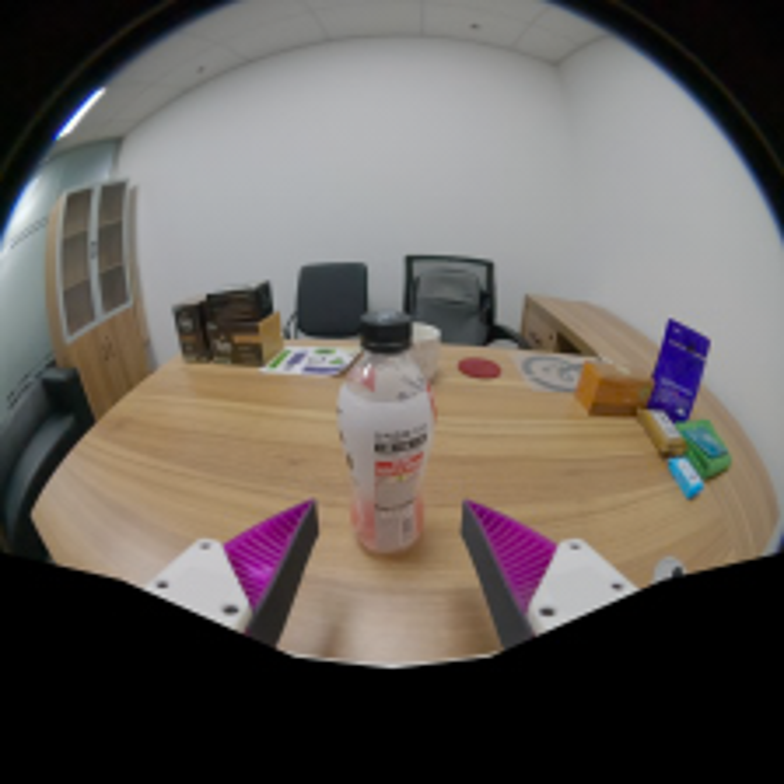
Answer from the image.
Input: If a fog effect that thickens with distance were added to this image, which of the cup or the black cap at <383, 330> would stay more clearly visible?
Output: the black cap
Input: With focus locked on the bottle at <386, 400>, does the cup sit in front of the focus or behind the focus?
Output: behind the focus
